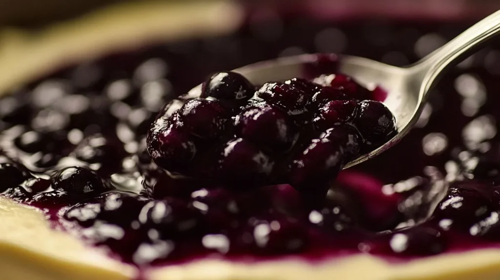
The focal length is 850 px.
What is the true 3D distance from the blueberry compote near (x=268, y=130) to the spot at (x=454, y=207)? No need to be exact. The distance is about 4 centimetres.
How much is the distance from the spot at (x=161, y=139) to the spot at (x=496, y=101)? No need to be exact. About 10 centimetres, straight-line.
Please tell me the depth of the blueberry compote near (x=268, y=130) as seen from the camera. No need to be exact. Somewhere near 17 centimetres.
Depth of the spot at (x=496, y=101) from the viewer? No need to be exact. About 23 centimetres from the camera.
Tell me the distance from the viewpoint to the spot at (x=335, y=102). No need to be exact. Somewhere near 18 centimetres.
